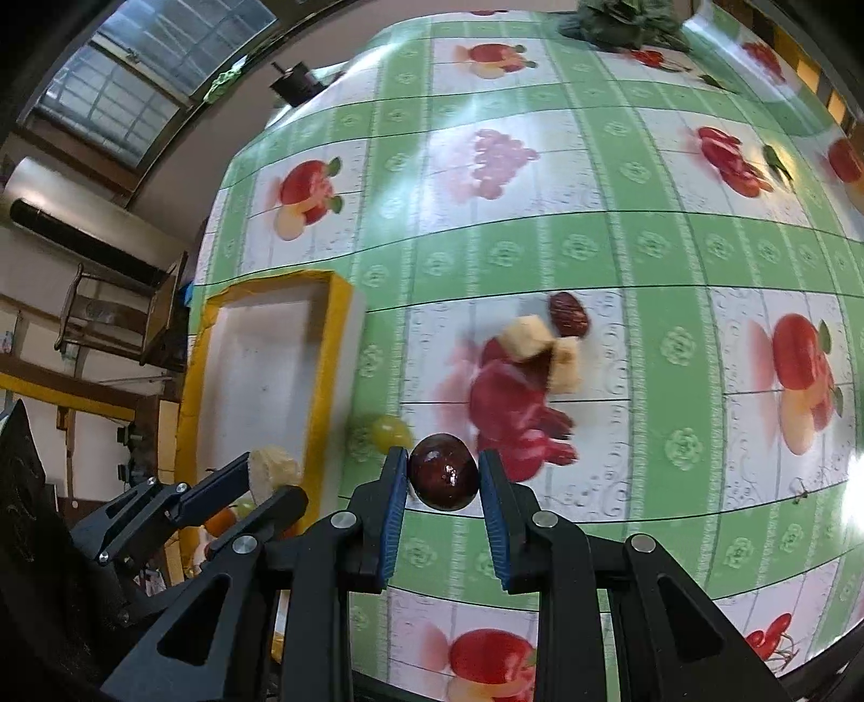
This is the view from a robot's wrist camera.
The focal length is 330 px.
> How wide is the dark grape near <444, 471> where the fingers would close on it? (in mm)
23 millimeters.
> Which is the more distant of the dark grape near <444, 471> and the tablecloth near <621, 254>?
The tablecloth.
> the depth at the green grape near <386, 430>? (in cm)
19.3 centimeters.
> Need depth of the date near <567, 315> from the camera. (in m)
0.169 meters.
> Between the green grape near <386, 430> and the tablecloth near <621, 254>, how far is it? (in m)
0.183 meters.
